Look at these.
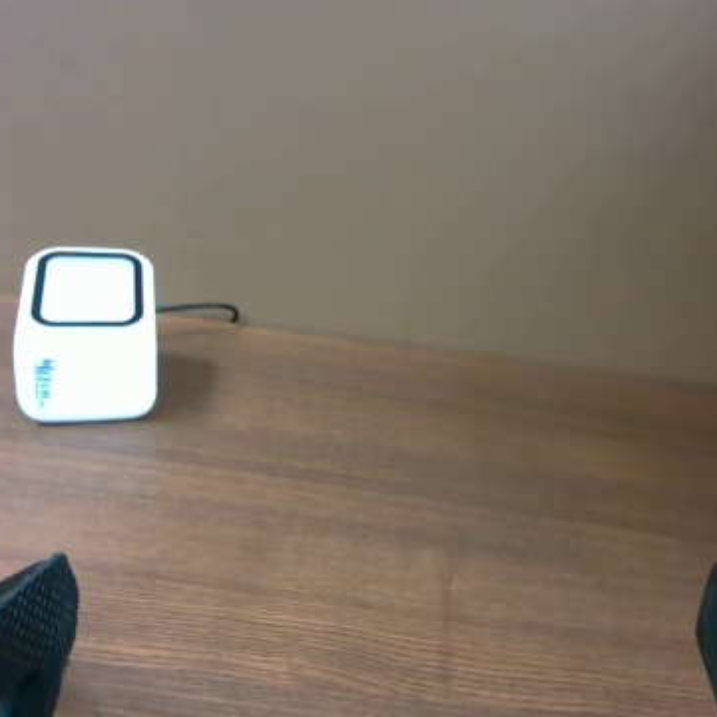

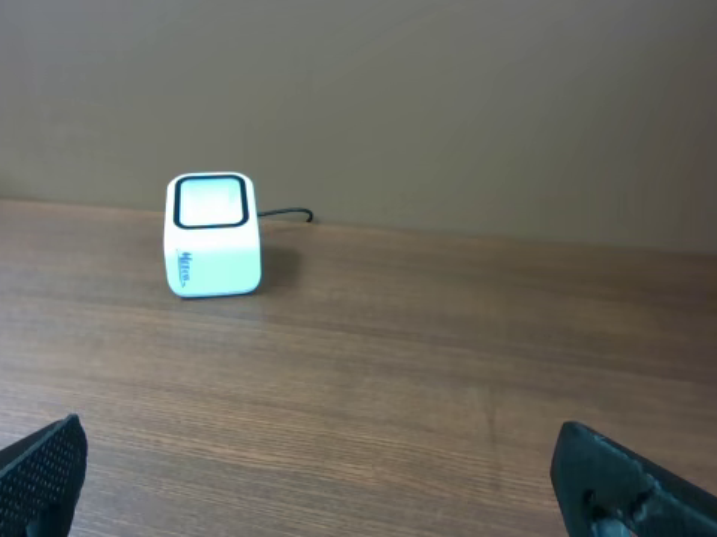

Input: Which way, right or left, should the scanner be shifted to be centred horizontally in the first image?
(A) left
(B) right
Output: B
